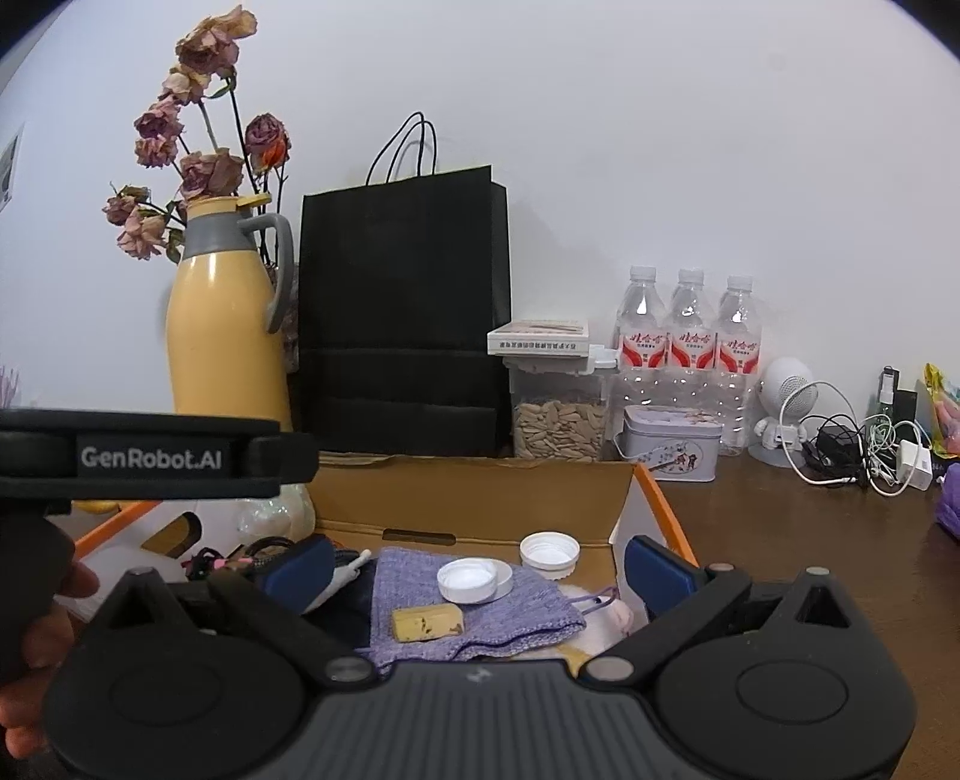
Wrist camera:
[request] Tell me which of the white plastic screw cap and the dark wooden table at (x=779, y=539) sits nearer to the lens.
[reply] the white plastic screw cap
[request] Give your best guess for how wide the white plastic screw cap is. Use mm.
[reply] 29 millimetres
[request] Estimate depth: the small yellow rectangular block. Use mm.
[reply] 184 millimetres
